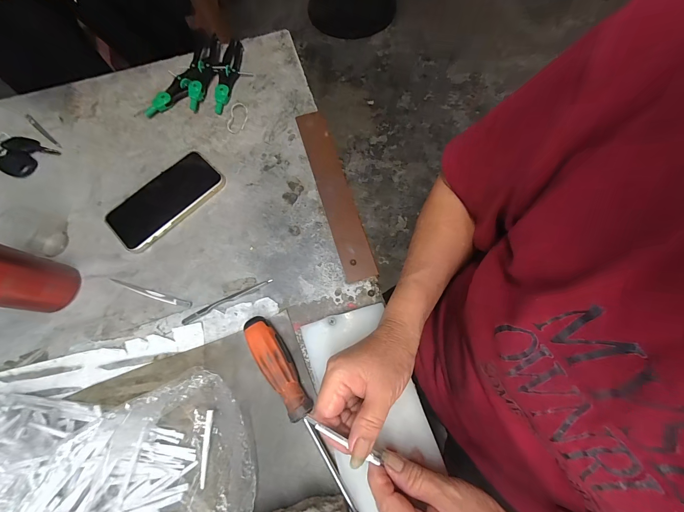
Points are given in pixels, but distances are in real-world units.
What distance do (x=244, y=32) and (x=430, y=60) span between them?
0.917m

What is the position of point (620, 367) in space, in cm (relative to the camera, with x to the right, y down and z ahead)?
(15.1, 6.1, 16.0)

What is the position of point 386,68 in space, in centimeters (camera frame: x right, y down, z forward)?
(19.2, -81.5, 127.8)

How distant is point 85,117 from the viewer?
44.9 centimetres

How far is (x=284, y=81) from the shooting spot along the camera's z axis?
0.452 meters

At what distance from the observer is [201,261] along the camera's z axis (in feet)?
1.186

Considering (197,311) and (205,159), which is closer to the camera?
(197,311)

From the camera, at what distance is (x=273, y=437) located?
296 millimetres

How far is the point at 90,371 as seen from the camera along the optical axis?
323mm

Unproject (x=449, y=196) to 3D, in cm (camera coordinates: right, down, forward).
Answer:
(11.2, -6.2, 30.6)

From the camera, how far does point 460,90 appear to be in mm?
1237

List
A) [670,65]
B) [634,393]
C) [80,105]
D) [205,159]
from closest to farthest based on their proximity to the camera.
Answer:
1. [670,65]
2. [634,393]
3. [205,159]
4. [80,105]

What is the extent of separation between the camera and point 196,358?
318mm

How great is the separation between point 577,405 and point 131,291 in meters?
0.437

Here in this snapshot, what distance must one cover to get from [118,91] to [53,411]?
0.453 metres

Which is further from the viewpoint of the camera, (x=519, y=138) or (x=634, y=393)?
(x=519, y=138)

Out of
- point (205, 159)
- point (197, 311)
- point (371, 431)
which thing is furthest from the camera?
point (205, 159)

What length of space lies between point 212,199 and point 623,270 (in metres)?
0.405

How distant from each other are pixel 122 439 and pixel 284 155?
14.40 inches

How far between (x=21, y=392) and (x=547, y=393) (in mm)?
500

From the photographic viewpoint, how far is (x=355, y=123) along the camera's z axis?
1260 mm

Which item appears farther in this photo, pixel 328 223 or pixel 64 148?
pixel 64 148

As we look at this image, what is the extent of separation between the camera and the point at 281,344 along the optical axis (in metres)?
0.303
